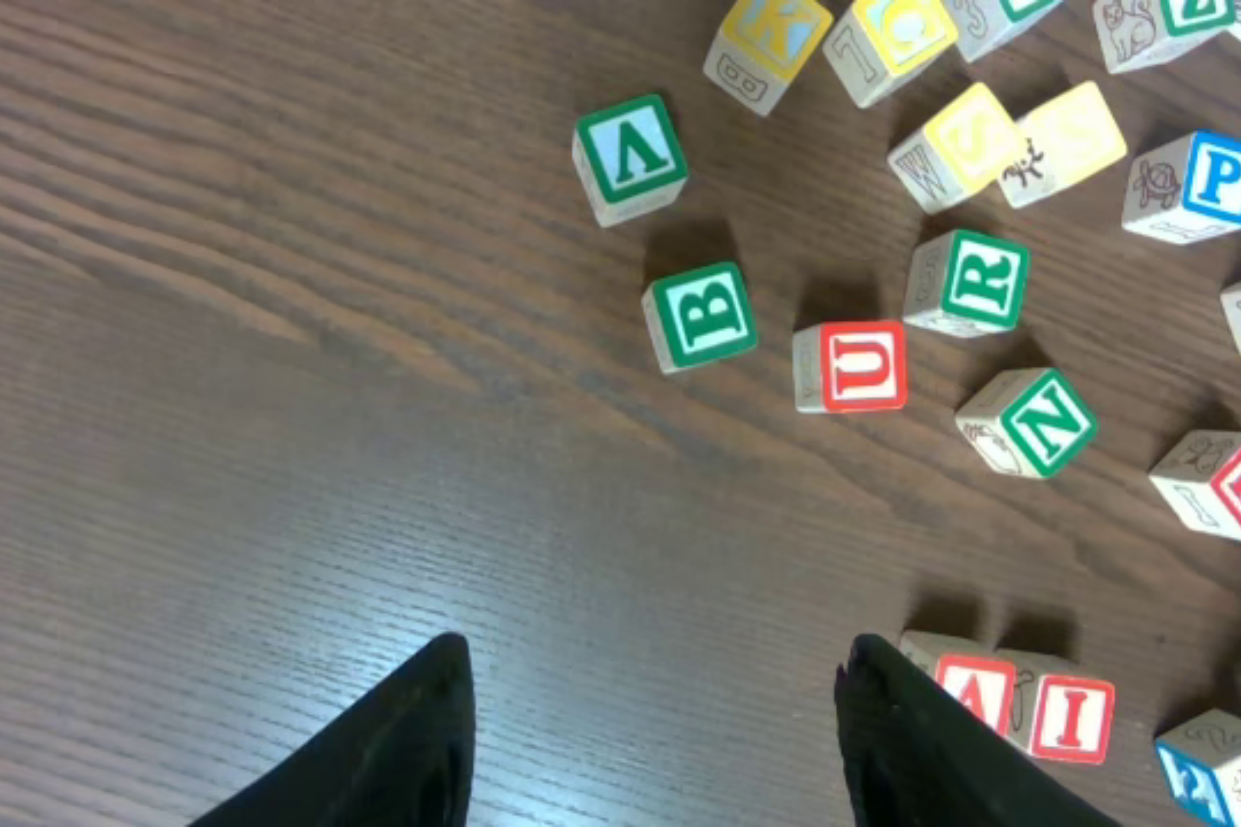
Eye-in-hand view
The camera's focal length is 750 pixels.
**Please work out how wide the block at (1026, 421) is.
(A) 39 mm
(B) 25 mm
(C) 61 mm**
(A) 39 mm

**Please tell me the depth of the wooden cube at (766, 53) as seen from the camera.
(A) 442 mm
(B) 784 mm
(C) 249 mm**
(C) 249 mm

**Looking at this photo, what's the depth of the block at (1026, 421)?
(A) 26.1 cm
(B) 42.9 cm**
(A) 26.1 cm

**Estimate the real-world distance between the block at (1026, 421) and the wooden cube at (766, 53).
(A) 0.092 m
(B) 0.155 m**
(B) 0.155 m

